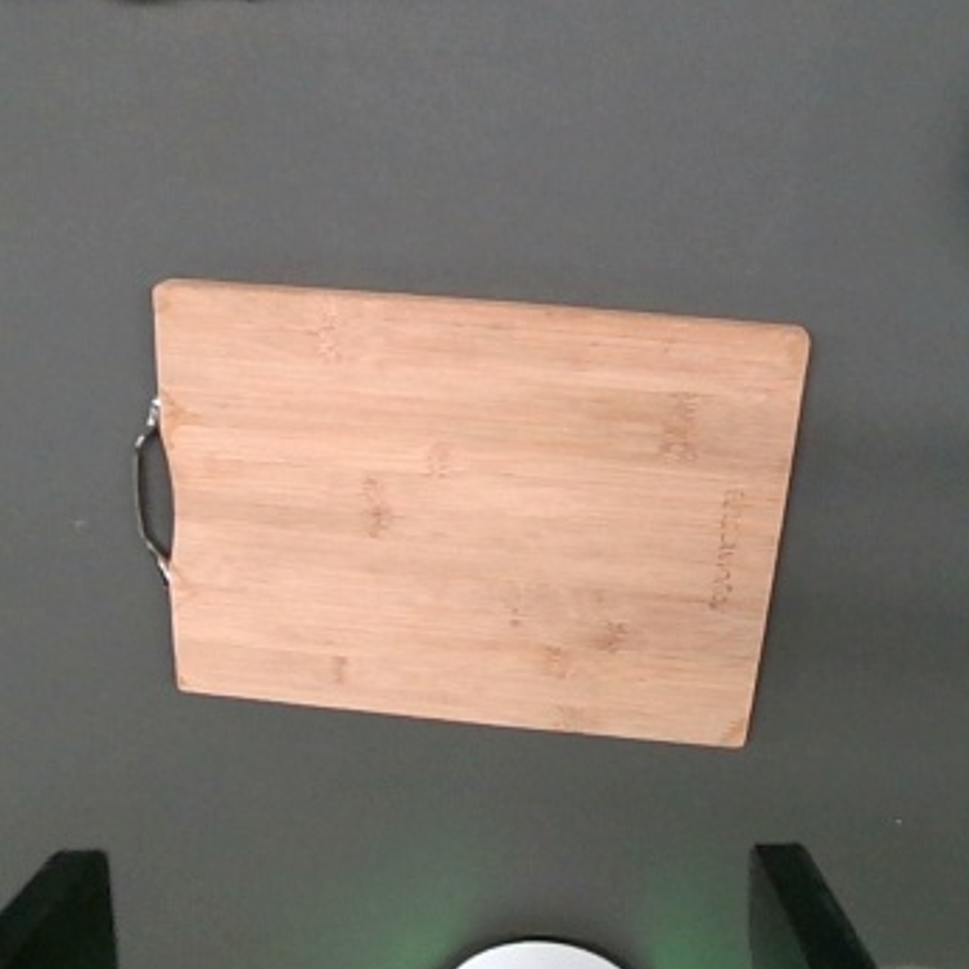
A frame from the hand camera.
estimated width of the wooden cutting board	32 cm
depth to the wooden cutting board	58 cm
